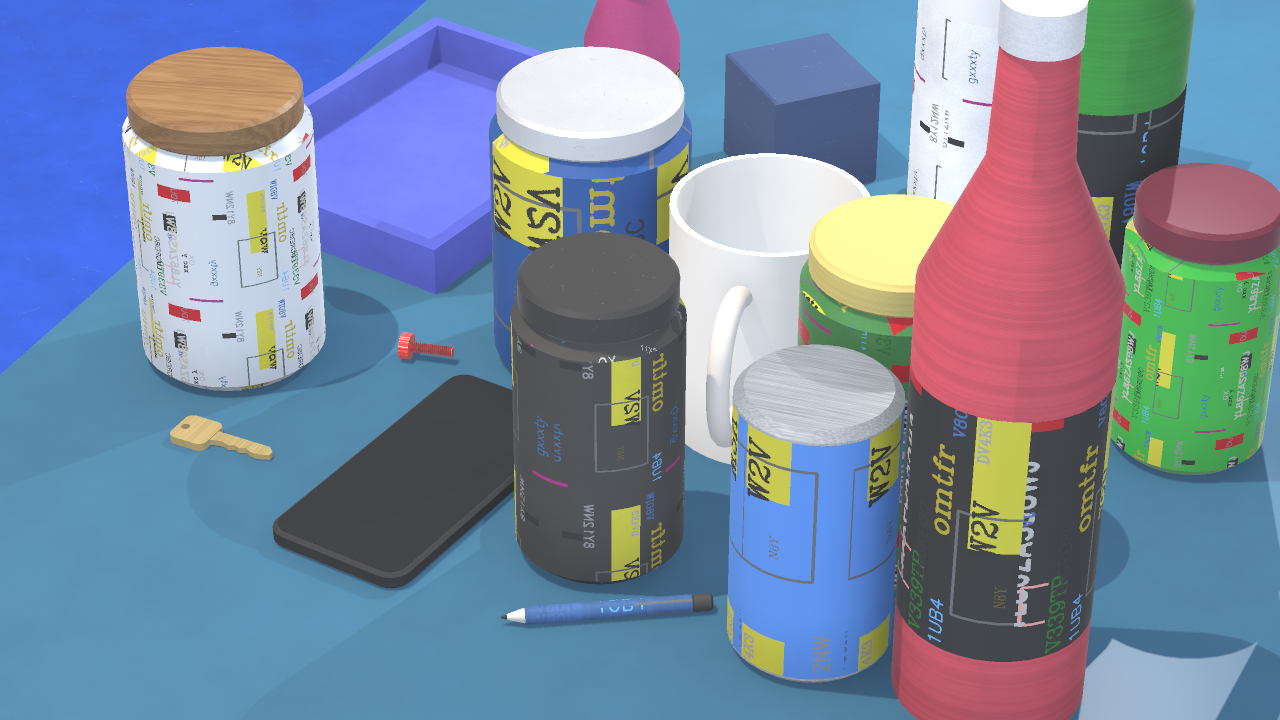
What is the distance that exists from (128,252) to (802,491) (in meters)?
1.659

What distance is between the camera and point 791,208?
4.510 feet

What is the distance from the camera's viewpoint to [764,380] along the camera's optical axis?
1.190 m

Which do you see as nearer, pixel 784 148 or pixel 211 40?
pixel 784 148

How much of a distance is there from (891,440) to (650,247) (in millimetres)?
138

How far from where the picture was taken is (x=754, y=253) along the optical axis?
129.4cm

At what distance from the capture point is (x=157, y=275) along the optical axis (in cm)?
137.2

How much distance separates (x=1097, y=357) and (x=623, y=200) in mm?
291

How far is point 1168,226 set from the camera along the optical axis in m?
1.287

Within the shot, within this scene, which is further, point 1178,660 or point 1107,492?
point 1107,492

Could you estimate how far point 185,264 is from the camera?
1359 mm

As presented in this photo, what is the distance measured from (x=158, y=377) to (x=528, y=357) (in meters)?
0.251

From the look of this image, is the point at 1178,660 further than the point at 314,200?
No

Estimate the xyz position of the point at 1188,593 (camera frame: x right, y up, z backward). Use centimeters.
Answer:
(22.6, -9.6, -127.9)

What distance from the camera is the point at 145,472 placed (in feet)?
4.422

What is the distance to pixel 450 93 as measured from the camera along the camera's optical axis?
1.629m

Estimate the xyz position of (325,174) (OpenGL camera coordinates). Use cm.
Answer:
(-15.8, 9.3, -155.8)

